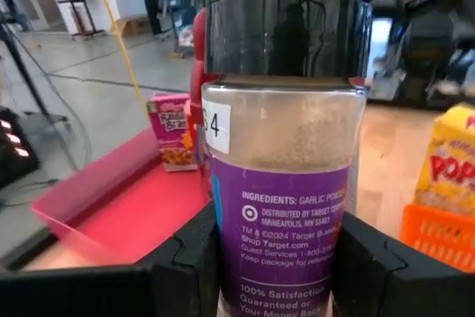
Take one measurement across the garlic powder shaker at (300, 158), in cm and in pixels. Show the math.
Physical size ≈ 3.5 cm
Edges: (211, 153), (351, 162)
Size in the image = √((351 - 211)² + (162 - 153)²) = 140 px
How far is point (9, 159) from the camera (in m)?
1.978
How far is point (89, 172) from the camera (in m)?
0.379
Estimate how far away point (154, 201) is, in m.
0.410
